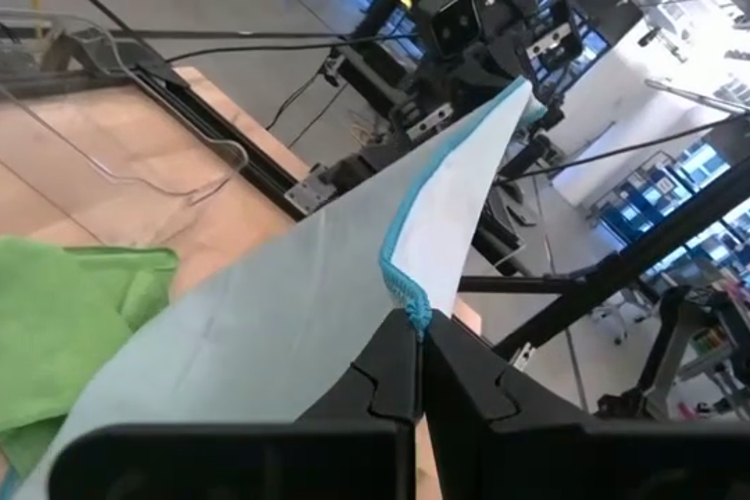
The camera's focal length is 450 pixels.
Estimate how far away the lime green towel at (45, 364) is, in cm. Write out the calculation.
Physical span ≈ 15.4 cm
Opposite edges: (38, 458), (54, 246)
Span in pixels = √((54 - 38)² + (458 - 246)²) = 213 px
Distance = focal length × physical span / span in pixels = 450 × 15.4 / 213 = 32.5 cm
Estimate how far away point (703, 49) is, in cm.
456.8
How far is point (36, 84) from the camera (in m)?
0.53
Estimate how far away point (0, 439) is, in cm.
29.8
